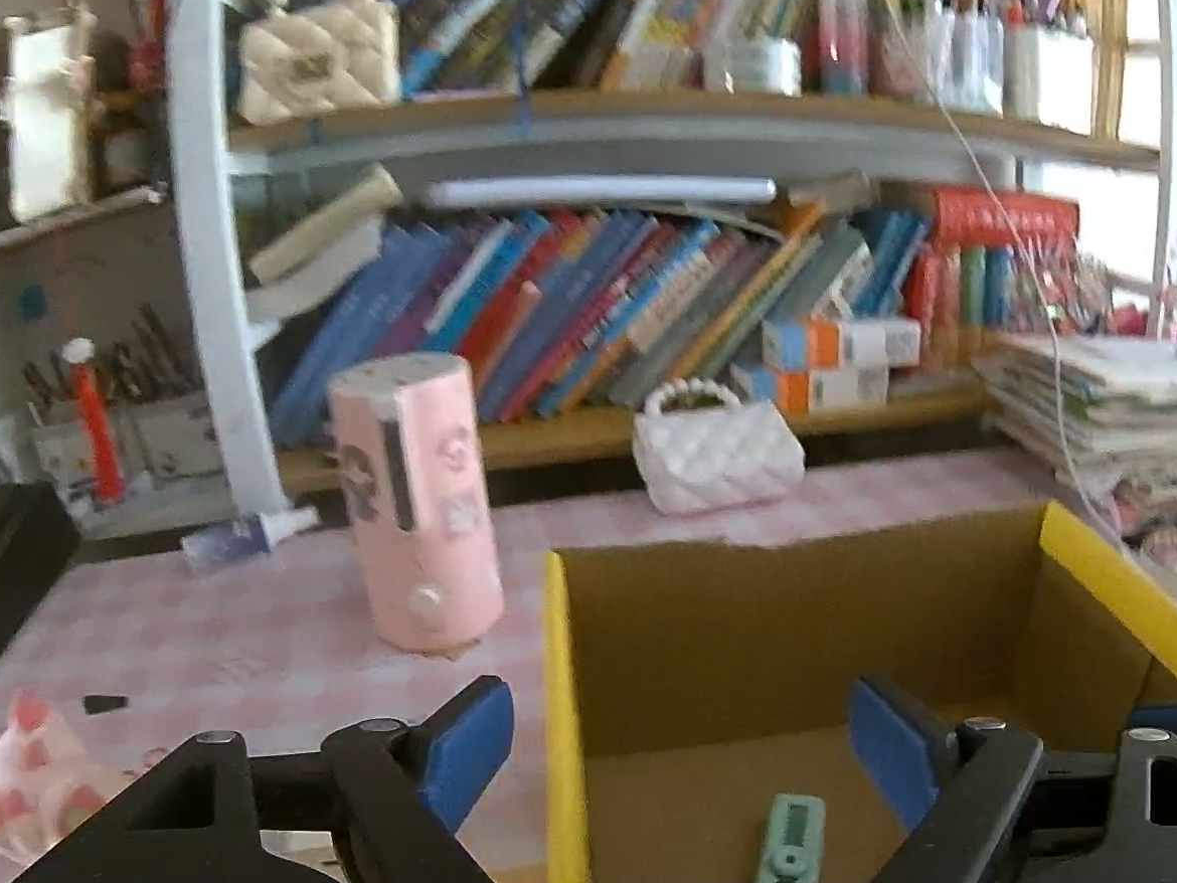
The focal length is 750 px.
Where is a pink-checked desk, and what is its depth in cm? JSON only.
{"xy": [209, 619], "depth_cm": 44.6}
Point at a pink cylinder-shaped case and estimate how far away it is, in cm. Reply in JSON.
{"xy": [421, 508], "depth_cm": 38.3}
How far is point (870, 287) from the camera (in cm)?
70.8
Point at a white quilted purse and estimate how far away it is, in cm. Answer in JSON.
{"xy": [717, 453], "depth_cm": 57.3}
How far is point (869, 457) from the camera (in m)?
0.715
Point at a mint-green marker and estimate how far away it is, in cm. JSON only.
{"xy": [790, 840], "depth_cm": 28.0}
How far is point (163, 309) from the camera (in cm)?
68.0
